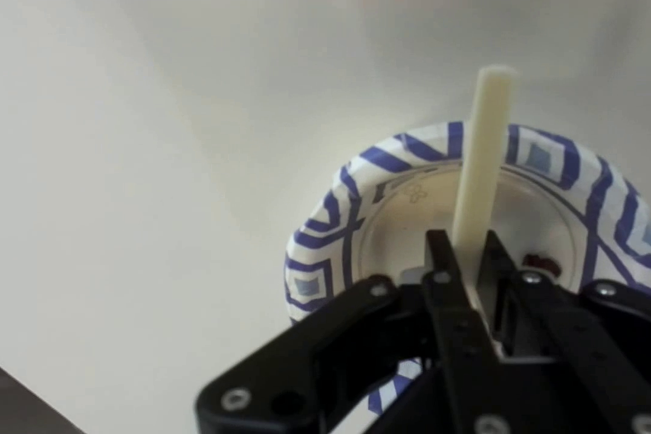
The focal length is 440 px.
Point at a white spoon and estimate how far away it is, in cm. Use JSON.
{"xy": [485, 137], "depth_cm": 13.7}
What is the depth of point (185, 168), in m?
0.207
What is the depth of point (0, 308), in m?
0.258
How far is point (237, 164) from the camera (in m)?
0.203
